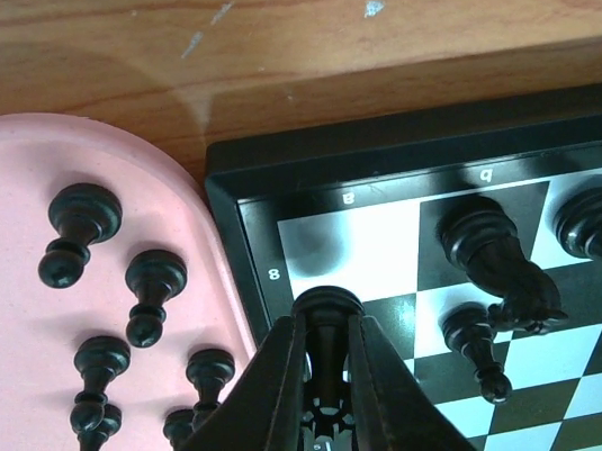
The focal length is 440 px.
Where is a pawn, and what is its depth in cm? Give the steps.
Location: (84, 212)
Opposite edges: (38, 272), (106, 190)
Apparent size = √((106 − 38)² + (272 − 190)²) = 107 px
Actual size ≈ 2.3 cm
Depth = focal length × actual size ÷ apparent size = 440 × 2.3 ÷ 107 = 9.5 cm
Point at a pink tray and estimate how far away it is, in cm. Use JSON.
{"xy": [27, 326], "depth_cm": 12.6}
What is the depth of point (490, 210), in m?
0.104
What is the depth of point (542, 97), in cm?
10.3
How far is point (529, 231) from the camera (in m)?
0.111
